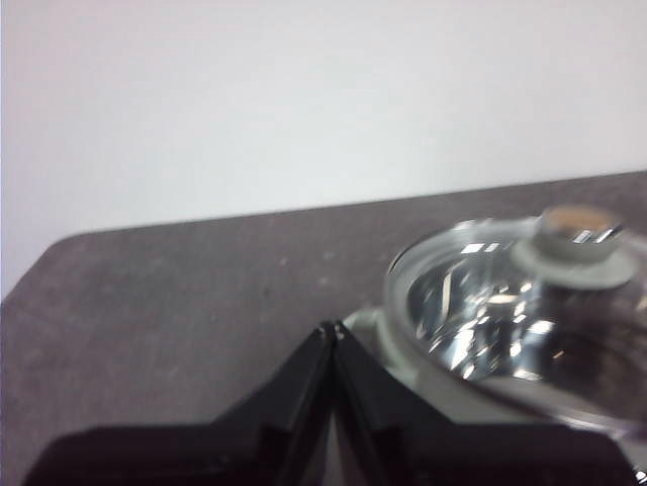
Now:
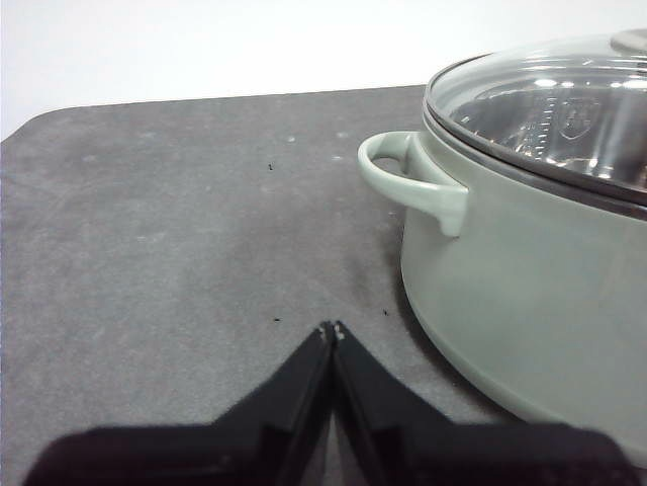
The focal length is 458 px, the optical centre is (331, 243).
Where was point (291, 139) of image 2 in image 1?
[283, 261]
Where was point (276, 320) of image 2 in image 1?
hidden
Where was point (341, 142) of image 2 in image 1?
[327, 263]
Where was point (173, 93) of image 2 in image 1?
[178, 216]
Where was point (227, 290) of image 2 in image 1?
hidden
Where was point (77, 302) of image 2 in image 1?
hidden
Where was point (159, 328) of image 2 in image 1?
hidden
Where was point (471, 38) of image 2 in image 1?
[436, 159]
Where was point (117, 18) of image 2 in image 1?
[131, 159]
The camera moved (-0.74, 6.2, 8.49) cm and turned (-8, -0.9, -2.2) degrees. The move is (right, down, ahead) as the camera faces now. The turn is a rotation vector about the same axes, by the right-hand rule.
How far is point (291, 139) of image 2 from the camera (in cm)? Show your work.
Match in image 1: (283, 261)
Lens distortion: small
Corrected for the turn = (283, 261) rotated by (8, 0.9, 2.2) degrees = (291, 195)
Disparity in y = 195 - 139 = 56 px
Pixels from centre = 195 - 243 = -48 px
Depth = (focal length * move down - pixels from centre * move ahead) / disparity = (458 * 6.2 - (-48) * 8.49) / 56 = (2839.6 - (-407.52)) / 56 = 3247.12 / 56 = 58.0 cm
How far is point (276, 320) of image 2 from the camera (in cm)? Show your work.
Match in image 1: hidden, so can't triangulate
Depth by eye: about 30.6 cm
